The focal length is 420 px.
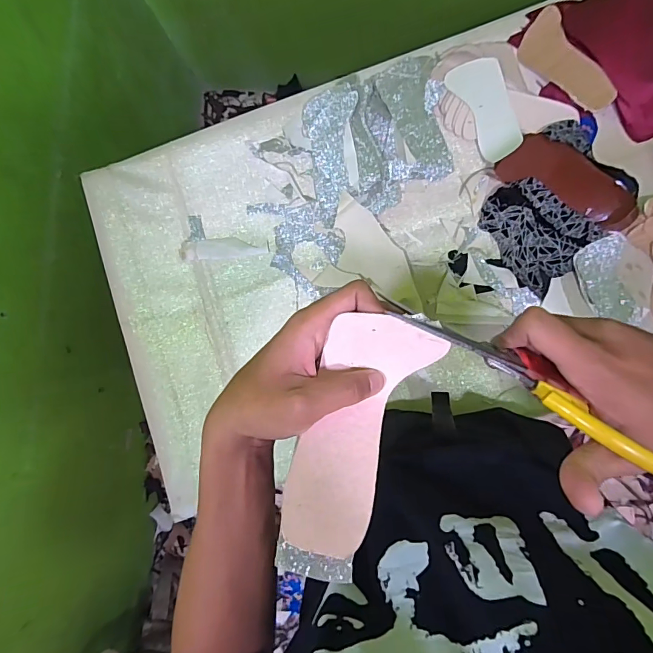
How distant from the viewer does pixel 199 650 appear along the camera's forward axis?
30.2cm

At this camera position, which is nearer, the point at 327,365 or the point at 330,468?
the point at 330,468

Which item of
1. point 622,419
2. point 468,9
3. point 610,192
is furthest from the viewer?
point 468,9

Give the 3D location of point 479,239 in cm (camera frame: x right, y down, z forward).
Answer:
(23.6, -13.4, 65.5)

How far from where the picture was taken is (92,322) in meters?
1.03

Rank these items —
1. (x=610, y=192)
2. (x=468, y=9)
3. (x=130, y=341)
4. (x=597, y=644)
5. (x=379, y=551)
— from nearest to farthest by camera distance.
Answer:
(x=597, y=644) < (x=379, y=551) < (x=610, y=192) < (x=130, y=341) < (x=468, y=9)

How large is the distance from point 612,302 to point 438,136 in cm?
36.2

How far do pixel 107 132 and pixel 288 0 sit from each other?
573 millimetres

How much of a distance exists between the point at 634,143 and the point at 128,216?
80.0 centimetres

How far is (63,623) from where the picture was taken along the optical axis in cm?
96.8

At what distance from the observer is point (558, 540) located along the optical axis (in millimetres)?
288

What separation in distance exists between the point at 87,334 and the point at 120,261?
1.376 feet

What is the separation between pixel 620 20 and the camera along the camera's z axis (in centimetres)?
62.5

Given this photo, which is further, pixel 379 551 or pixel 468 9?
pixel 468 9

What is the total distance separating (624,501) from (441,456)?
1.30m

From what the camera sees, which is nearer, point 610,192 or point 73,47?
point 610,192

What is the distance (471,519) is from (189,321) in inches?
21.60

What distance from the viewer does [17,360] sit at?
0.81 meters

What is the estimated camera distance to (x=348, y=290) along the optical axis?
0.27 meters

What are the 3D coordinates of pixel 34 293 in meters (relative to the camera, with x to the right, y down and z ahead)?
(-0.601, -0.066, 0.845)

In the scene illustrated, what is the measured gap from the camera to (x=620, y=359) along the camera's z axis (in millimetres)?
247

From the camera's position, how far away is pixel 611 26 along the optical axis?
62.4cm

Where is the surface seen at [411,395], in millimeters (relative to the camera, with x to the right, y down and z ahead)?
(135, 110, 663)
